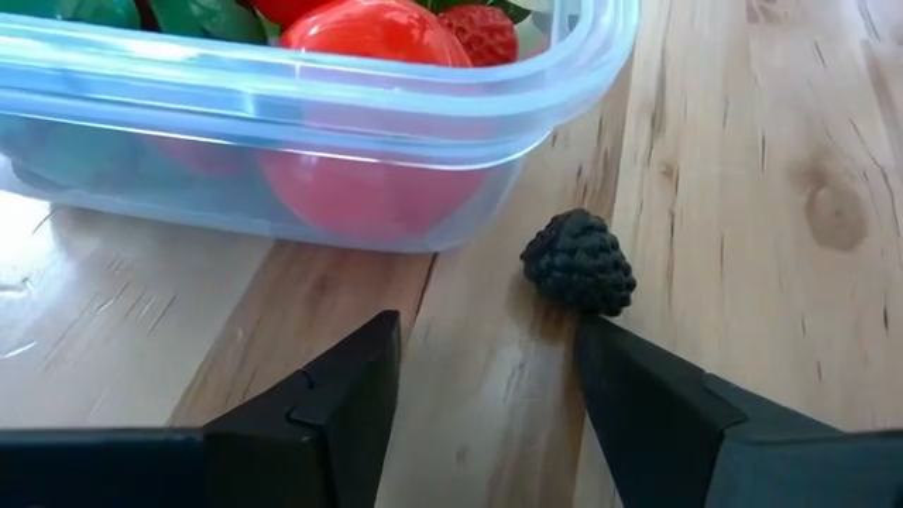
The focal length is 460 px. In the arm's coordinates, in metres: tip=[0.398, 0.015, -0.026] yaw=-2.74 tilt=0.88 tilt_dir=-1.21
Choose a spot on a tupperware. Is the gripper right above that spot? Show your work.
Tupperware: pixel (425, 134)
Spot straight below the gripper: (497, 338)
Gap right in the picture ≈ -0.017 m
Gap up in the picture ≈ 0.015 m
Picture right, in the arm's axes = (cos(yaw), sin(yaw)) = (cos(-2.74), sin(-2.74)) = (-0.920, -0.391)
Picture up, in the arm's axes = (-sin(yaw), cos(yaw)) = (0.391, -0.920)
Move = gap right × picture right + gap up × picture up = -0.017 × (-0.920, -0.391) + 0.015 × (0.391, -0.920) = (0.022, -0.007) m
New position = tip + move = (0.398, 0.015) + (0.022, -0.007) = (0.420, 0.008) m
Distance to move = √(0.022² + (-0.007)²) = 0.023 m
Lined up (within 0.02 m)? 0.023 ≥ 0.02, so no
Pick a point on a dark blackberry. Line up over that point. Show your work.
Dark blackberry: pixel (579, 264)
Spot straight below the gripper: (497, 338)
Gap right in the picture ≈ 0.017 m
Gap up in the picture ≈ 0.011 m
Picture right, in the arm's axes = (cos(yaw), sin(yaw)) = (cos(-2.74), sin(-2.74)) = (-0.920, -0.391)
Picture up, in the arm's axes = (-sin(yaw), cos(yaw)) = (0.391, -0.920)
Move = gap right × picture right + gap up × picture up = 0.017 × (-0.920, -0.391) + 0.011 × (0.391, -0.920) = (-0.011, -0.017) m
New position = tip + move = (0.398, 0.015) + (-0.011, -0.017) = (0.387, -0.002) m
Distance to move = √((-0.011)² + (-0.017)²) = 0.02025 m
Lined up before the move (within 0.02 m)? 0.02025 ≥ 0.02, so no
